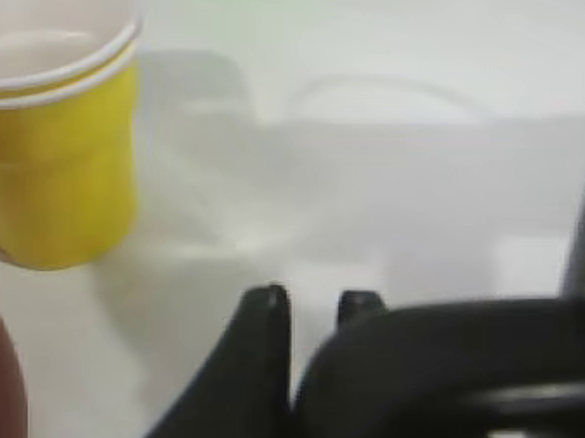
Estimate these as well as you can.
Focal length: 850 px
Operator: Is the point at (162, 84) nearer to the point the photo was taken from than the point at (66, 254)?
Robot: no
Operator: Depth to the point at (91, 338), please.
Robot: ~26.0 cm
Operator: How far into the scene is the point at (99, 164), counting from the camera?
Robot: ~25.1 cm
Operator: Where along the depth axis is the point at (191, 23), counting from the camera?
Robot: ~40.6 cm
